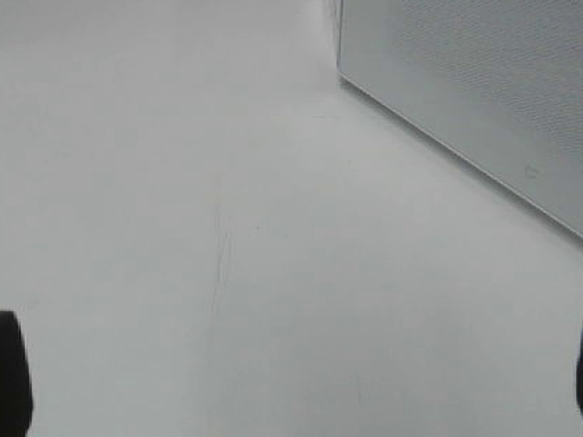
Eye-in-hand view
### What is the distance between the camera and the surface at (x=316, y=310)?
42.2 cm.

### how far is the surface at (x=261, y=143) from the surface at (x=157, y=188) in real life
Approximately 8.7 cm.

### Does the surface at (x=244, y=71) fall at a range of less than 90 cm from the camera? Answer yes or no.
yes

